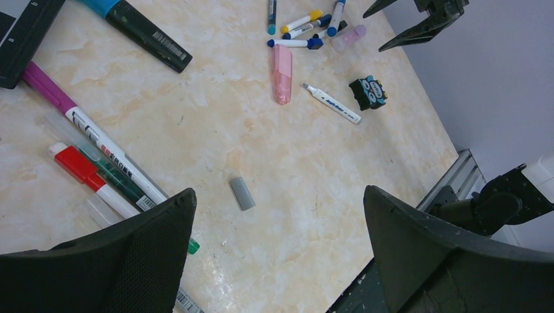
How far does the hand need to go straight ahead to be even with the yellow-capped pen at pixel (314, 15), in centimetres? 37 centimetres.
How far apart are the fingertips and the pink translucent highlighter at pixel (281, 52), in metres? 0.26 metres.
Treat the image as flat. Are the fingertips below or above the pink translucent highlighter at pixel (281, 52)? Below.
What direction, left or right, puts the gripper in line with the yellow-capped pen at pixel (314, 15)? Right.
